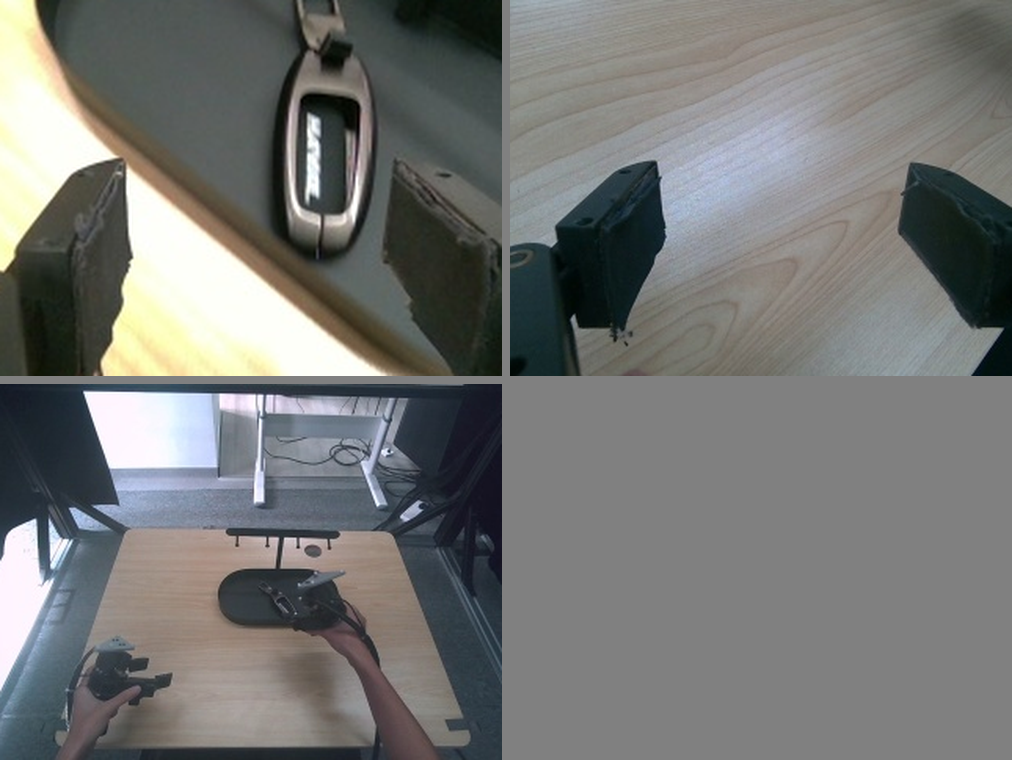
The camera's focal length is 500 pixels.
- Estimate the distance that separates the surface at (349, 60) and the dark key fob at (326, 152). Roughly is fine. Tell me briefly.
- That's roughly 44 millimetres.
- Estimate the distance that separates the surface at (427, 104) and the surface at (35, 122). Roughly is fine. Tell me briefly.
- That's roughly 177 millimetres.
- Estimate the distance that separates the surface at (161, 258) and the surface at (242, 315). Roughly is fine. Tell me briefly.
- That's roughly 38 millimetres.
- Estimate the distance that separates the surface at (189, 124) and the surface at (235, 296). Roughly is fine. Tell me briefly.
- That's roughly 77 millimetres.
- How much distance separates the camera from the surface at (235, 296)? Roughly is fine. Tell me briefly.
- 194 millimetres from the camera.
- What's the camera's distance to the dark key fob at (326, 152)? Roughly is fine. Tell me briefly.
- It's 203 millimetres away.
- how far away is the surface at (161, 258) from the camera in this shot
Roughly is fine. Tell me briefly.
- Approximately 197 millimetres.
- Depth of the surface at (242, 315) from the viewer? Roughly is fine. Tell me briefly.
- It's 192 millimetres away.
